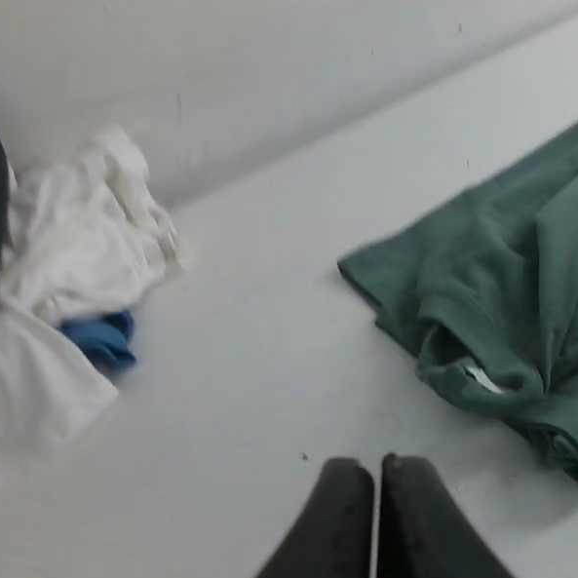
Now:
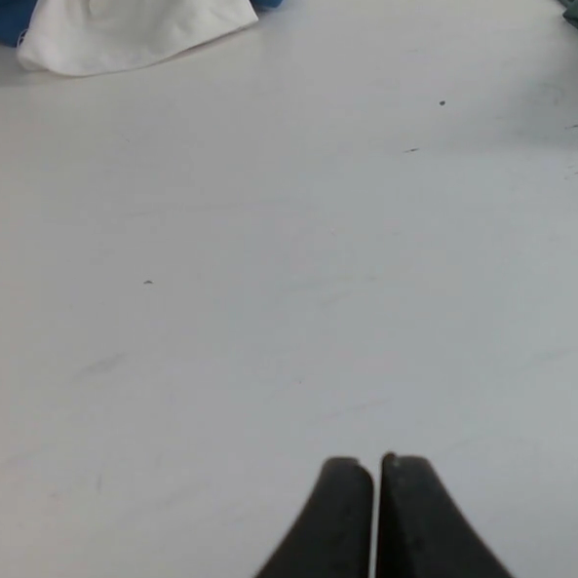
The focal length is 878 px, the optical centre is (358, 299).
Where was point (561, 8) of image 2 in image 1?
[371, 312]
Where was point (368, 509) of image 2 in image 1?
on the gripper
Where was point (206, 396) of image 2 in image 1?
out of view
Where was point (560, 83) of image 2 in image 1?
[392, 409]
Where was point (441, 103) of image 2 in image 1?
[300, 460]
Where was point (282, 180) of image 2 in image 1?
out of view
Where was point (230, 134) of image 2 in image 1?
[131, 548]
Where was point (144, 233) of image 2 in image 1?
out of view
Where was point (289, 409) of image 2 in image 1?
out of view
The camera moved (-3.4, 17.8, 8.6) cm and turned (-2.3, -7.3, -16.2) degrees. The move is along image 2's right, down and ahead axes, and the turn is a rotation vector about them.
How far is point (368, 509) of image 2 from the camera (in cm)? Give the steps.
In image 1: it moves with the camera, so can't triangulate
Estimated depth ≈ 10.0 cm
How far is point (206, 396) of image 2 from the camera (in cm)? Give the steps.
In image 1: out of view, so can't triangulate
Estimated depth ≈ 31.5 cm
